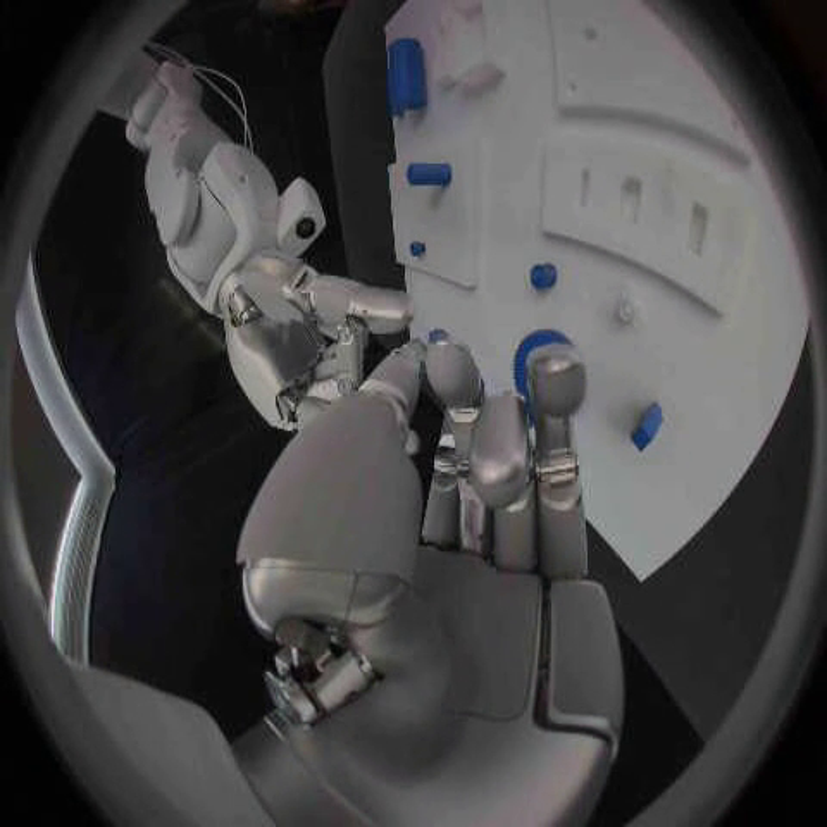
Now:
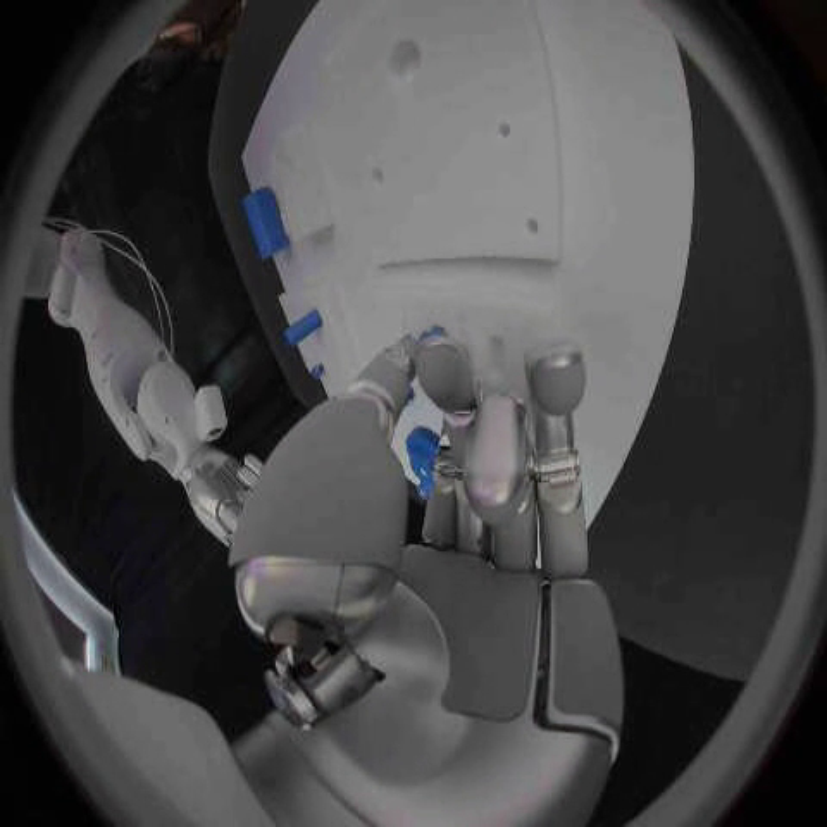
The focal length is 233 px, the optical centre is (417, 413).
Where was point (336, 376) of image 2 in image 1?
[439, 256]
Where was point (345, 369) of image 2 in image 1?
[458, 244]
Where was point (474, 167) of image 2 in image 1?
out of view
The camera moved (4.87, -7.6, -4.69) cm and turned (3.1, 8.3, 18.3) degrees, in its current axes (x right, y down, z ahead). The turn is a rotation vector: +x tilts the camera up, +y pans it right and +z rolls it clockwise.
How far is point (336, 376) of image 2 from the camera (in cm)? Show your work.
In image 1: (439, 256)
Lens distortion: too large to triangulate
Depth by eye ≈ 26.8 cm
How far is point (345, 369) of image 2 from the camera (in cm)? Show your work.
In image 1: (458, 244)
Lens distortion: too large to triangulate
Depth by eye ≈ 24.3 cm
